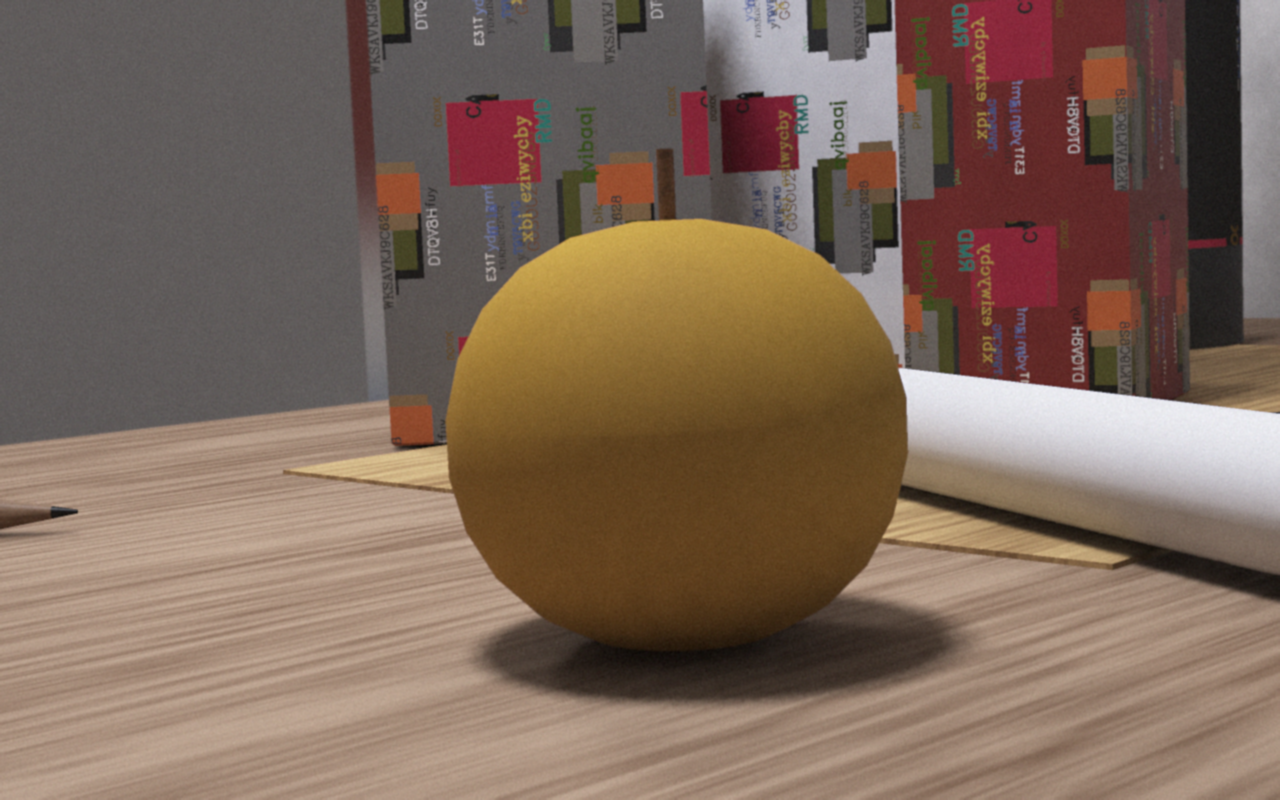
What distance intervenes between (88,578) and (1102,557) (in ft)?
0.600

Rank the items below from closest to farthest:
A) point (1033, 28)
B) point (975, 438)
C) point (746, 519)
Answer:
point (746, 519), point (975, 438), point (1033, 28)

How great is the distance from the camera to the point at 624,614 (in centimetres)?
24.2

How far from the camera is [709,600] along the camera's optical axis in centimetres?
23.8

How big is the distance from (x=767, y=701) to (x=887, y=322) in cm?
36.2

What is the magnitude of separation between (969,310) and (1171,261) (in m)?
0.070

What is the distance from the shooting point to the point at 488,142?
50.4 centimetres

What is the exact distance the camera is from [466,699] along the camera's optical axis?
0.239 meters

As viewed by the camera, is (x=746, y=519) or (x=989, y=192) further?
(x=989, y=192)

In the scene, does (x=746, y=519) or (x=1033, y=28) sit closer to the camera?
(x=746, y=519)

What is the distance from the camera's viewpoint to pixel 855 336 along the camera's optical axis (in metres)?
0.244

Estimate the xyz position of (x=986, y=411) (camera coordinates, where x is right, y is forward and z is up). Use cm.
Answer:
(6.6, 34.7, -0.2)

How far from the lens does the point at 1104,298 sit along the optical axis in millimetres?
495

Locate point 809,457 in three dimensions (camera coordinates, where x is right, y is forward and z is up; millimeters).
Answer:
(22, 235, -7)

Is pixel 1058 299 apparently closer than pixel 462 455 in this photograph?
No

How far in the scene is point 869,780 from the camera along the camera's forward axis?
7.78 inches

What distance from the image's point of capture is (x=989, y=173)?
19.93 inches

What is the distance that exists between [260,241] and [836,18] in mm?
5308

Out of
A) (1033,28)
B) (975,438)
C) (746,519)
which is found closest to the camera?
(746,519)

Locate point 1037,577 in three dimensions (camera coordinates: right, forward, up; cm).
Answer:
(6.6, 30.1, -2.9)

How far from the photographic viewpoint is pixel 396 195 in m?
0.506

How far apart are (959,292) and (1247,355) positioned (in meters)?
0.219

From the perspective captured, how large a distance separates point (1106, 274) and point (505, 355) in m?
0.292
